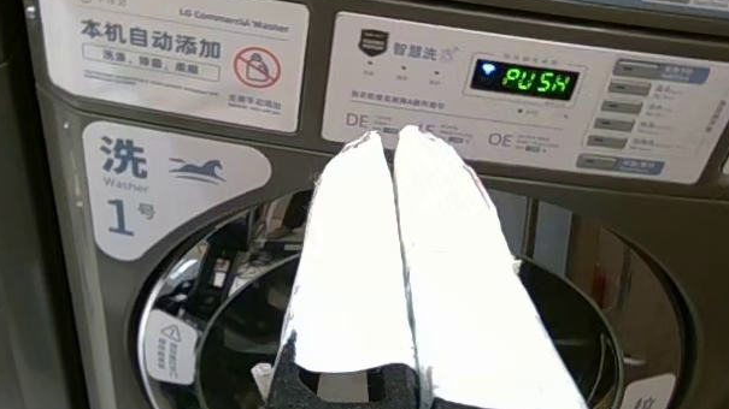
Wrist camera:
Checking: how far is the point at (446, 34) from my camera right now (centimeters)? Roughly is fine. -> The camera is 51 centimeters from the point at (446, 34).
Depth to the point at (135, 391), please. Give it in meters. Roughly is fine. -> Estimated at 0.82 meters.
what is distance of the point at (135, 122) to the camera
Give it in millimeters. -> Roughly 583 millimeters.
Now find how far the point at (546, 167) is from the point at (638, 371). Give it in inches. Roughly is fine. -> I'd say 11 inches.
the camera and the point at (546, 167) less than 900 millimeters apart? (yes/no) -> Yes.
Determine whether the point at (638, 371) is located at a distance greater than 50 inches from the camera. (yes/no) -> No.
